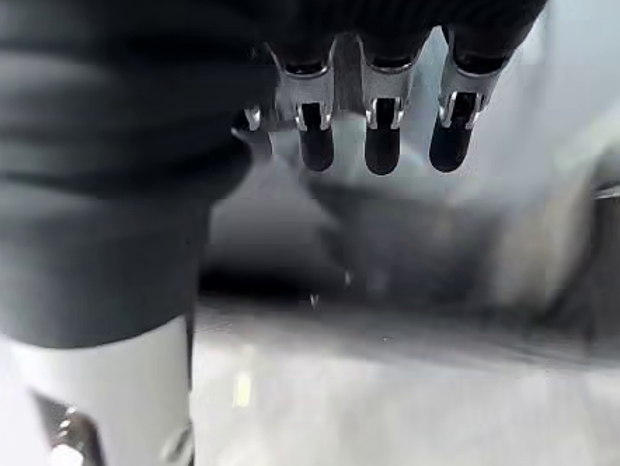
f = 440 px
Which sits closer to the camera, pixel 201,205 or pixel 321,41, in this frame? Use a full sentence. Of the two, pixel 201,205 and pixel 321,41, the one nearest the camera is pixel 201,205.
Please report the distance between the lens and pixel 77,417. Use centimeters. Use a full sentence. The picture puts pixel 77,417 at a depth of 7.1 centimetres.
Between pixel 394,32 and pixel 202,229, what's the distance, in centimeters? Use a full sentence. Going straight from pixel 394,32 to pixel 202,229 covers 5.3 centimetres.
Which is closer: pixel 274,31, pixel 394,32? Use a full sentence. Looking at pixel 274,31 and pixel 394,32, what sits nearer the lens is pixel 274,31.
I need the actual distance from pixel 201,205 to pixel 188,305, not the on-screen one. Use centimeters. Use a full sentence. distance from pixel 201,205 to pixel 188,305 is roughly 1.8 centimetres
